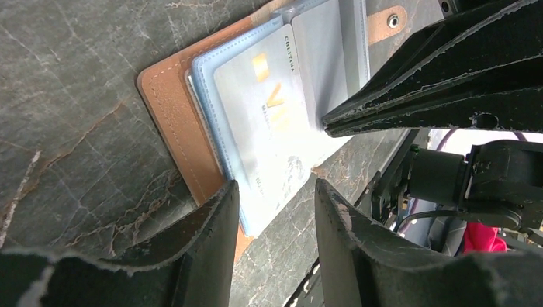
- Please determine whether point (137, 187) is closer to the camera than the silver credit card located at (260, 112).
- yes
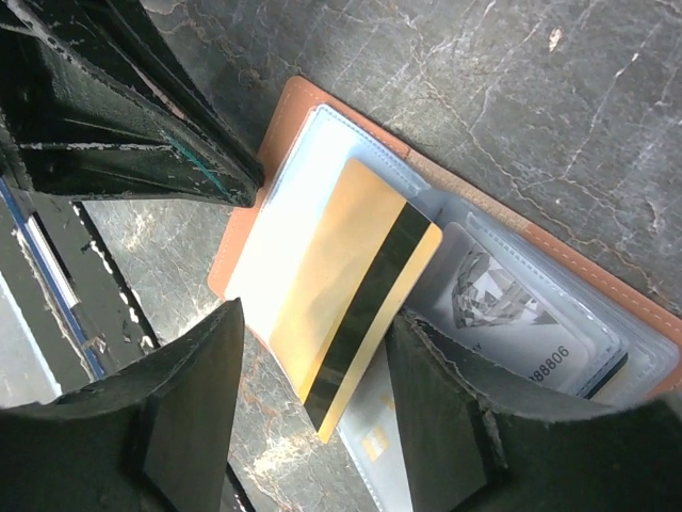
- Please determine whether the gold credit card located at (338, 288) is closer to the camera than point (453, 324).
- no
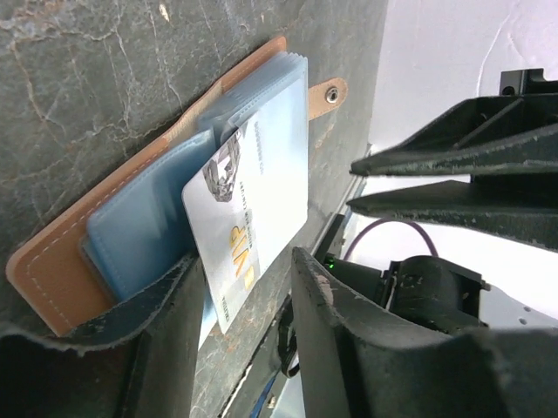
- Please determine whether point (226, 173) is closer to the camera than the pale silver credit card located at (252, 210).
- yes
